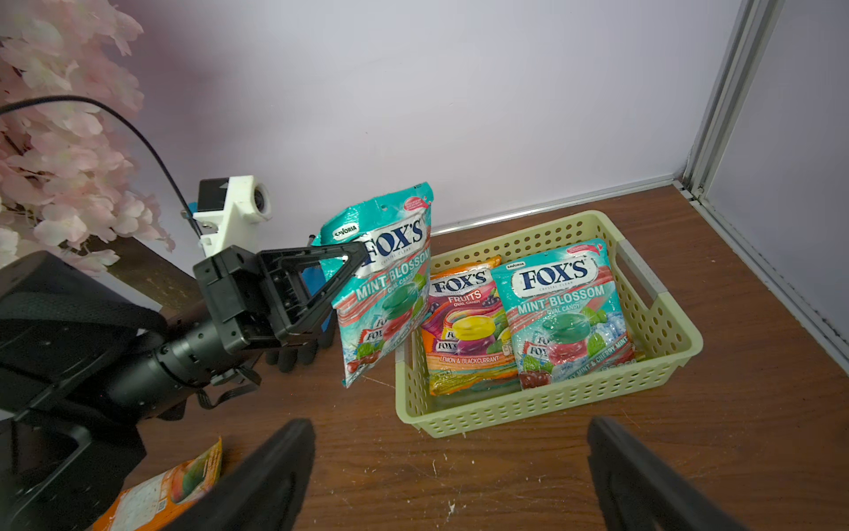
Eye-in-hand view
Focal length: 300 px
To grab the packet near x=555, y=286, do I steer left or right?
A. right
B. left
A.
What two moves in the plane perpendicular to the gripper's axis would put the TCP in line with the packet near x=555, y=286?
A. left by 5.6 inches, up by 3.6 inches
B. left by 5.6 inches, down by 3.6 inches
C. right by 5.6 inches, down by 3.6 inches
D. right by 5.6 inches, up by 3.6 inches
C.
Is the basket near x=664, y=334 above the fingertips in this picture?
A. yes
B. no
A.
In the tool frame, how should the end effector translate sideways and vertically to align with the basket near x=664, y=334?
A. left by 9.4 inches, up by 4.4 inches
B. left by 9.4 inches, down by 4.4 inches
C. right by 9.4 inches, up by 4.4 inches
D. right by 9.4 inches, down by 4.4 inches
D.
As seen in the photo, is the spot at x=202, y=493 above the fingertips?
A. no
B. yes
A.
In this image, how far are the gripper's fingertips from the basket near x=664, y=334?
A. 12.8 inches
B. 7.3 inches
A.
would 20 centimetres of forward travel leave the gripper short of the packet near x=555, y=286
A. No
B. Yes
B.
